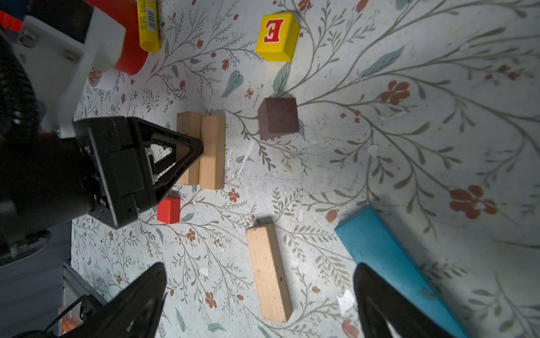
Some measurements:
sensor-to-small red cube at 169,206 distance: 0.25 metres
claw tip to the tan plank at 270,283 distance: 0.09 metres
forward gap from the jaw tips along the gripper's pointing direction to the blue plank at 372,245: 0.03 metres
lateral gap from the jaws to the small red cube at 169,206: Left by 0.12 metres
the blue plank at 372,245 left/right of gripper: Right
